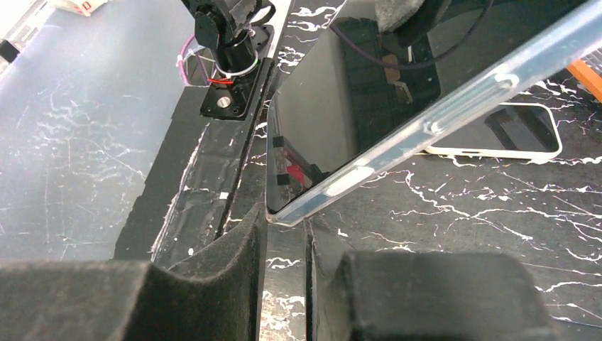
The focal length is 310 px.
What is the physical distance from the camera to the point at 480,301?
31 millimetres

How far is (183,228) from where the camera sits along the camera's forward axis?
1.192 feet

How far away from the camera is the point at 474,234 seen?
1.054 ft

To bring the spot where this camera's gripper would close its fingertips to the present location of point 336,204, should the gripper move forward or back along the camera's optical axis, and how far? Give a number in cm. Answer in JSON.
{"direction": "forward", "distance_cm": 20.5}

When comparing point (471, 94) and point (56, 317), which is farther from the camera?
point (471, 94)

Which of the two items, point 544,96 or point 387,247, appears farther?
point 544,96

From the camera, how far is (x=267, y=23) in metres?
0.530

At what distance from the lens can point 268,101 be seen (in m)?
0.441

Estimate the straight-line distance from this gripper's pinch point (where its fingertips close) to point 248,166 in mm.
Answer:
254

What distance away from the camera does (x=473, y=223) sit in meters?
0.326

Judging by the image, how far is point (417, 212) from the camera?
33.9cm

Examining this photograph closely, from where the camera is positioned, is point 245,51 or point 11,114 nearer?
point 245,51

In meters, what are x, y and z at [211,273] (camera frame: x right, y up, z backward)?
(-0.019, -0.021, -0.065)

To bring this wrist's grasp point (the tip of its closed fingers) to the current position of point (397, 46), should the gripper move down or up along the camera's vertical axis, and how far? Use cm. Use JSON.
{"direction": "up", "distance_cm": 5.5}

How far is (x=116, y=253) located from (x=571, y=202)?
1.676 feet

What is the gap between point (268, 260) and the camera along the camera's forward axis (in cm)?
33.3

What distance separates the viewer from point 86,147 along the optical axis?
1.455 ft

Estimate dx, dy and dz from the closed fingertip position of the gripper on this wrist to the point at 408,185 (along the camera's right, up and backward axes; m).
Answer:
(0.131, 0.004, -0.206)

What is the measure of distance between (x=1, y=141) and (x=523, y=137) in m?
0.734

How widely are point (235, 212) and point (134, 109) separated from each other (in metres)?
0.251

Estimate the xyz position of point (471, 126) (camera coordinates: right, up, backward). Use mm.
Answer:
(209, 58, -375)

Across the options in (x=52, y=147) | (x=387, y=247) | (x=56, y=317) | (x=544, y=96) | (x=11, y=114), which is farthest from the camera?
(x=11, y=114)

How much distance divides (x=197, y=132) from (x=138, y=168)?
0.091 meters

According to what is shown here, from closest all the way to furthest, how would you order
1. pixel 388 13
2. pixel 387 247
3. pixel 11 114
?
1. pixel 388 13
2. pixel 387 247
3. pixel 11 114

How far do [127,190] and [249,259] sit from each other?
361mm

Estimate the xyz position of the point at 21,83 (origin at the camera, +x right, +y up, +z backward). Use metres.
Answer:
(-0.491, 0.158, -0.534)

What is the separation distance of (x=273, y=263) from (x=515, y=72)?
11.96 inches
